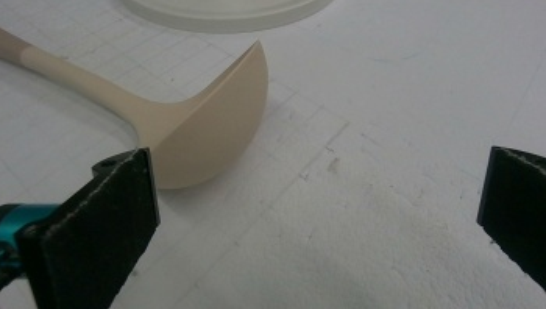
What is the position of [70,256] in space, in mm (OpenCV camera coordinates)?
(-36, 18, 61)

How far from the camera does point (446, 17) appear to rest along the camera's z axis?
264 millimetres

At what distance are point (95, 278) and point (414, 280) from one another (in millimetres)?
122

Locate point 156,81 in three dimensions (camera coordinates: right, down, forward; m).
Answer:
(-0.074, -0.047, 0.218)

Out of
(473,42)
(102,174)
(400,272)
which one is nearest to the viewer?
(102,174)

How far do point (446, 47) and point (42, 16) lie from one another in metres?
0.311

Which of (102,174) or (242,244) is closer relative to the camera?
(102,174)

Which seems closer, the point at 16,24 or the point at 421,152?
the point at 421,152

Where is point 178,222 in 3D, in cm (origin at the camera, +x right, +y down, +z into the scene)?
(-4.3, 3.1, 15.8)

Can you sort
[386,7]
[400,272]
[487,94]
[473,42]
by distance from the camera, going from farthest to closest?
1. [386,7]
2. [473,42]
3. [487,94]
4. [400,272]

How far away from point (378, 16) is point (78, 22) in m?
0.234

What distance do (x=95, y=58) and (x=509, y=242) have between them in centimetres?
25.1

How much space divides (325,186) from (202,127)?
0.070m

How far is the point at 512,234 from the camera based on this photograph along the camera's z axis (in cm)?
8.1

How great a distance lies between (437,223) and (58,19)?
300 mm

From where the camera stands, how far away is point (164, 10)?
253 millimetres

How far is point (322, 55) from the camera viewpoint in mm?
234

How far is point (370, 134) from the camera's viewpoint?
0.189 metres

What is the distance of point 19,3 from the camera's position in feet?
0.914

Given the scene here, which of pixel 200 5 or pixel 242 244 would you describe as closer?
pixel 242 244

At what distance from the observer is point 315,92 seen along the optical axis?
21.0 centimetres

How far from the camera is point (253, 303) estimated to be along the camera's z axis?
136 millimetres

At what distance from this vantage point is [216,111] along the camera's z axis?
14.0 cm
